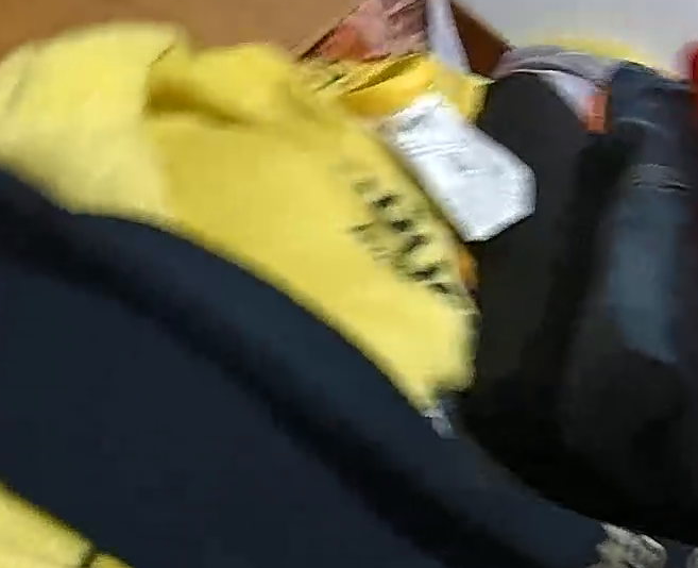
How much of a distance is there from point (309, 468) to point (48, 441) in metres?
0.074

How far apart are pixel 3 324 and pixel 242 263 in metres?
0.073

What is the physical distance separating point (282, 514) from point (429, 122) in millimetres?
208

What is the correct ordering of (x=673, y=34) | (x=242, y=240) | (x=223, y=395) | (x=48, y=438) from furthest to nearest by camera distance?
(x=673, y=34) > (x=242, y=240) > (x=223, y=395) > (x=48, y=438)

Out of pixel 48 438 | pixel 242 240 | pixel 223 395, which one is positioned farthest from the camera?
pixel 242 240

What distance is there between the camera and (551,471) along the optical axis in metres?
0.253

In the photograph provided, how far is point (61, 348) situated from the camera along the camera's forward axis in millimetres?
168

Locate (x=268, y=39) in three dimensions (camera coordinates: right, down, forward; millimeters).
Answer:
(-60, -196, 491)

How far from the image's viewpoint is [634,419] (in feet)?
0.706

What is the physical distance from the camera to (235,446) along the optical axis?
6.77 inches

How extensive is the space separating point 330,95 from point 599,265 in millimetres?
157

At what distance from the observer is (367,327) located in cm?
21.9

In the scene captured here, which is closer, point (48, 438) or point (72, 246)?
point (48, 438)

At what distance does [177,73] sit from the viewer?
30.8 cm

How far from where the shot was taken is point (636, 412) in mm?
213

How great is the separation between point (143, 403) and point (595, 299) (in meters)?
0.165

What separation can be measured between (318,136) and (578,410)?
160 mm

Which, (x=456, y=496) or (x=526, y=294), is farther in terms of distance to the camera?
(x=526, y=294)

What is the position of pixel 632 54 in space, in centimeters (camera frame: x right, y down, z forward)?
(62.4, -53.6, 130.2)

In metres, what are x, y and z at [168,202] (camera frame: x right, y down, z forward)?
(-0.062, -0.030, 0.223)

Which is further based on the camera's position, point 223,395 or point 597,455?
point 597,455

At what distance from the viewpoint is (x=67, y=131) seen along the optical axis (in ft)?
0.803

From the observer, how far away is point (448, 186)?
292 mm
